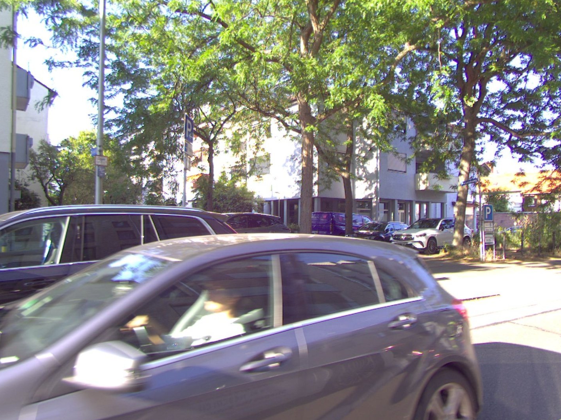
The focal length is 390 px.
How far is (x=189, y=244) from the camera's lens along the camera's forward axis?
2930 mm

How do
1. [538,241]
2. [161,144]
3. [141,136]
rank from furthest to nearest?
[538,241] → [161,144] → [141,136]

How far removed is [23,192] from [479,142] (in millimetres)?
24934

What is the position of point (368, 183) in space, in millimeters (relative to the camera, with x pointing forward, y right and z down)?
(27497, 5969, -1760)

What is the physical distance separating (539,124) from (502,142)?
2140 mm

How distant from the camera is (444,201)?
121 ft

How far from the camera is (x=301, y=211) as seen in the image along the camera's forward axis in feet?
38.8

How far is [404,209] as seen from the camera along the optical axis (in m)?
32.8

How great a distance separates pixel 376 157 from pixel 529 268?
15545 mm

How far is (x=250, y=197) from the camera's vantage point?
29.2 metres

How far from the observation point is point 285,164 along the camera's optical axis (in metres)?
28.9

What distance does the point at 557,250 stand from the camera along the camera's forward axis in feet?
61.3

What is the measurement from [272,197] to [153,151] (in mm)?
19170

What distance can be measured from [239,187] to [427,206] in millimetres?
14711

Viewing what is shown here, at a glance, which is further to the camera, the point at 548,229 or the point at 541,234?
the point at 548,229

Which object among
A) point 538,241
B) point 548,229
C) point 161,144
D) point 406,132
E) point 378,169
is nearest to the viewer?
point 161,144

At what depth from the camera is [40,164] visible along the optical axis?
81.8ft

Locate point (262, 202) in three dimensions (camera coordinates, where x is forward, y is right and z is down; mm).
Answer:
(34842, -1690, -621)

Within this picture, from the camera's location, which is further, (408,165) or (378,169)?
(408,165)

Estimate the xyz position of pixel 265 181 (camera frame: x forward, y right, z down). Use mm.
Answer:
(30533, -1193, -2148)

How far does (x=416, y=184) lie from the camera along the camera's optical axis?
2974 centimetres

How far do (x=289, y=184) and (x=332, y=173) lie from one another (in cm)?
566
